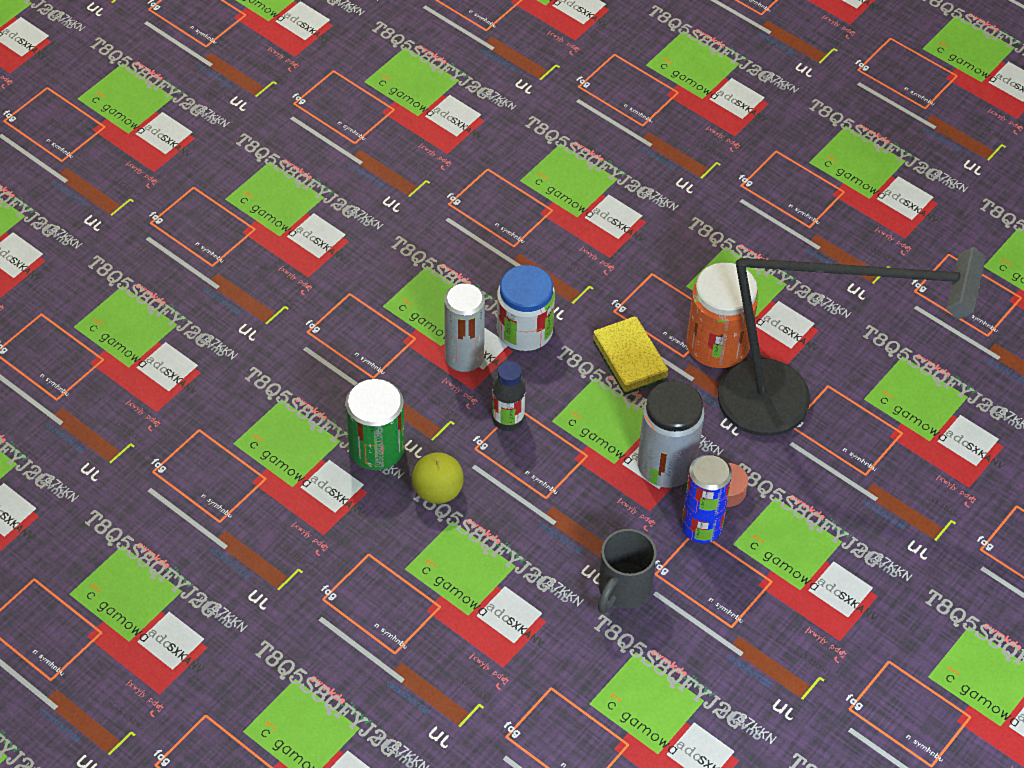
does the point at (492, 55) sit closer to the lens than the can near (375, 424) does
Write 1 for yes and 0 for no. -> 0
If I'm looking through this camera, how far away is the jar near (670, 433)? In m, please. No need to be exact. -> 2.9 m
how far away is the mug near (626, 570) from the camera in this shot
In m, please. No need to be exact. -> 2.9 m
